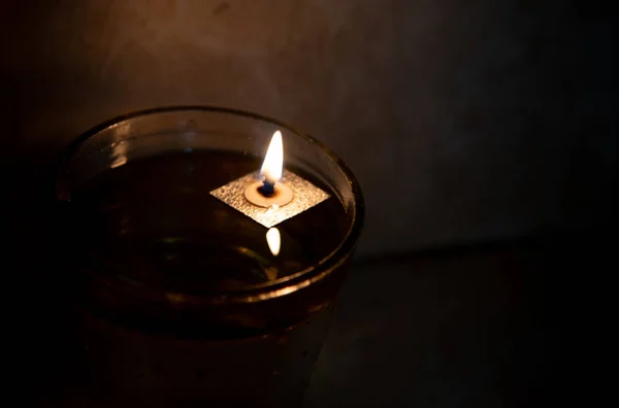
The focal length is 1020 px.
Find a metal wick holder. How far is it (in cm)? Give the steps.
Pixel: (274, 211)
Edges: (212, 195), (328, 197)
Size in pixels = √((328 - 212)² + (197 - 195)²) = 116 px
Actual size ≈ 3.5 cm
Depth = focal length × actual size / size in pixels = 1020 × 3.5 / 116 = 30.8 cm
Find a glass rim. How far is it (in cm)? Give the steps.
Pixel: (262, 287)
Edges: (83, 133), (349, 257)
Size in pixels = √((349 - 83)² + (257 - 133)²) = 293 px
Actual size ≈ 7.7 cm
Depth = focal length × actual size / size in pixels = 1020 × 7.7 / 293 = 26.8 cm
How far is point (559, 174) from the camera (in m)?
0.399
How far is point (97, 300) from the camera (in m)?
0.268
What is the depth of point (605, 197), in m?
0.412
